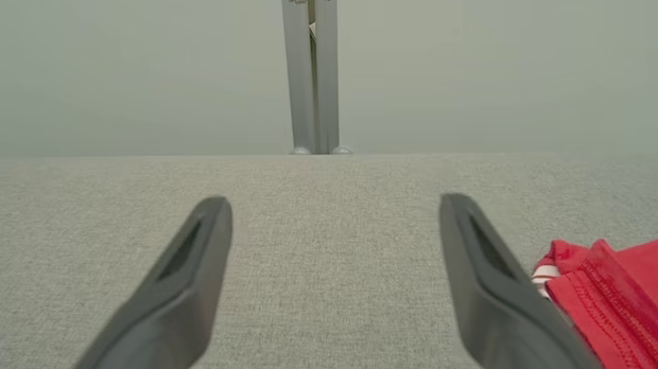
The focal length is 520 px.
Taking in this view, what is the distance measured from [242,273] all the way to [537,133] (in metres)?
0.59

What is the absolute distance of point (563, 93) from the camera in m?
0.76

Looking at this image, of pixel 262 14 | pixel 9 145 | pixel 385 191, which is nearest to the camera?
pixel 385 191

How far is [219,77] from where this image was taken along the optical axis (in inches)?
30.87

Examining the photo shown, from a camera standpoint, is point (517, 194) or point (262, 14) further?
point (262, 14)

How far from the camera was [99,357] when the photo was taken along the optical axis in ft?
0.23

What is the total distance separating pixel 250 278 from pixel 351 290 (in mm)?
66

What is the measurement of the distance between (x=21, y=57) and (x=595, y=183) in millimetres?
801

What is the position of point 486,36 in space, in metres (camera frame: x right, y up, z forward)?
(0.219, 0.206, 0.726)

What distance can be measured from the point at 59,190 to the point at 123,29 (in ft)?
1.25

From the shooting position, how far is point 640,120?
2.509 ft

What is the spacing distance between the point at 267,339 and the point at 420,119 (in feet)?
1.83

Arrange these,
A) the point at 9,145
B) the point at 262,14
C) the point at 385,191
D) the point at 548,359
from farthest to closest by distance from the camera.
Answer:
the point at 9,145 > the point at 262,14 > the point at 385,191 > the point at 548,359

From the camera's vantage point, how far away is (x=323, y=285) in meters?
0.33

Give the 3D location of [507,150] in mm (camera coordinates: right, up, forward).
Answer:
(272, 53, 804)

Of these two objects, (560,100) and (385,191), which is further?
(560,100)

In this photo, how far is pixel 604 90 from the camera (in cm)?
74.8

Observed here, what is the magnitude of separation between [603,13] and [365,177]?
1.514 ft

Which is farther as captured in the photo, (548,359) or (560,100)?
(560,100)

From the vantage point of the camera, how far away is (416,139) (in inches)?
31.89

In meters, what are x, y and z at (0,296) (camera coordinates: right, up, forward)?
(-0.212, -0.072, 0.333)

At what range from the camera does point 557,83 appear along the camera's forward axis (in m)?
0.75

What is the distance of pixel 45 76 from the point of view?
31.45 inches
